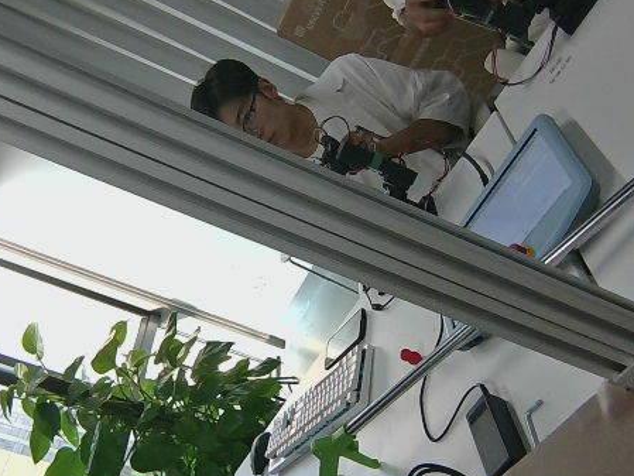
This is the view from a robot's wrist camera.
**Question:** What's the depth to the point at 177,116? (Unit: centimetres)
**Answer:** Roughly 40.7 centimetres from the viewpoint.

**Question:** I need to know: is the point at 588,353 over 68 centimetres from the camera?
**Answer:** no

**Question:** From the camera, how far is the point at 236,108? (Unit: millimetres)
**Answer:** Estimated at 1485 millimetres.

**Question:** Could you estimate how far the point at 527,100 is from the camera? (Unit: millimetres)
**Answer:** Somewhere near 1062 millimetres.

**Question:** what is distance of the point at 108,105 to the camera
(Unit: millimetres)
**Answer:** Roughly 395 millimetres.

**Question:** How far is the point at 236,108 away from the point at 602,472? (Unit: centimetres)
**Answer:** It comes to 113.7 centimetres.

